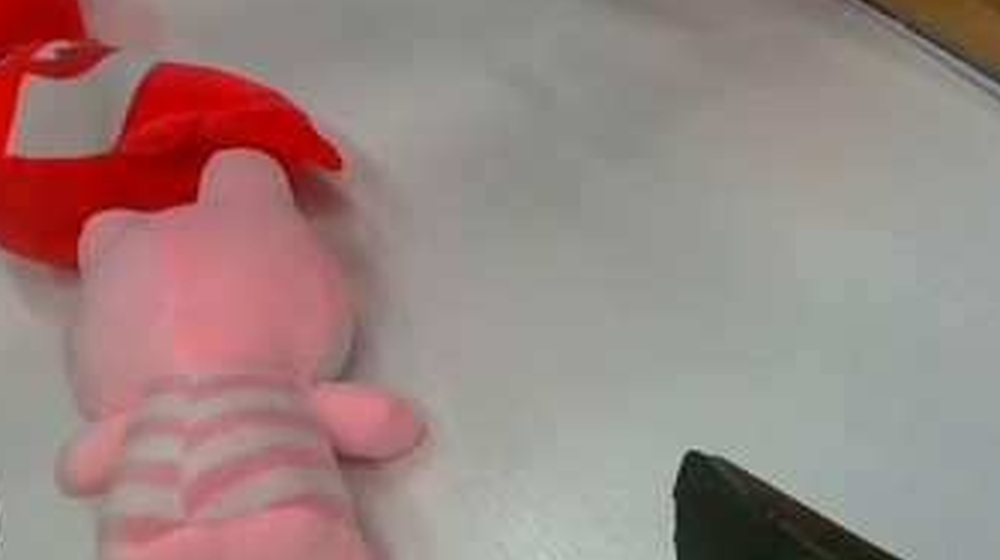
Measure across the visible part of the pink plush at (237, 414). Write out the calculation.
True size ≈ 10.9 cm
Edge pixels: (58, 477), (335, 380)
Apparent size = √((335 - 58)² + (477 - 380)²) = 293 px
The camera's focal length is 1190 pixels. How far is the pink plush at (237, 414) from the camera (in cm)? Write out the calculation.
Distance from the camera = focal length × true size / apparent size = 1190 × 10.9 / 293 = 44.3 cm
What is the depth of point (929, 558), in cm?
34.3
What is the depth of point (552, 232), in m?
0.478
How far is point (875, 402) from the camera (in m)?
0.378
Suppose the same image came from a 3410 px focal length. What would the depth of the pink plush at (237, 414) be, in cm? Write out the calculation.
Distance from the camera = focal length × true size / apparent size = 3410 × 10.9 / 293 = 126.9 cm
